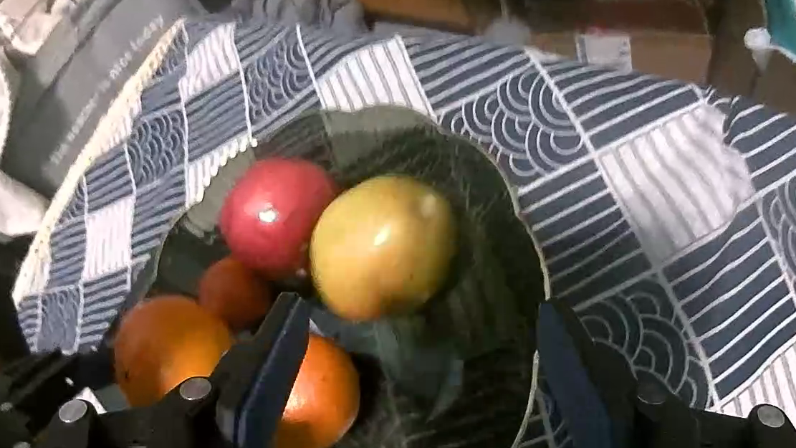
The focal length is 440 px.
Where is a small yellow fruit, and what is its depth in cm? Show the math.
Location: (383, 244)
Endpoints: (310, 258), (455, 236)
Size in pixels = √((455 - 310)² + (258 - 236)²) = 147 px
Physical size ≈ 6.7 cm
Distance from the camera = focal length × physical size / size in pixels = 440 × 6.7 / 147 = 20.1 cm
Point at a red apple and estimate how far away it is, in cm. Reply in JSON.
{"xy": [271, 209], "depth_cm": 21.1}
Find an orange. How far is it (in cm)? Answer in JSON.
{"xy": [168, 338], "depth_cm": 14.6}
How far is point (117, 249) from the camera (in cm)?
33.5
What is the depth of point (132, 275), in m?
0.317
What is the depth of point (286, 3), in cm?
74.9
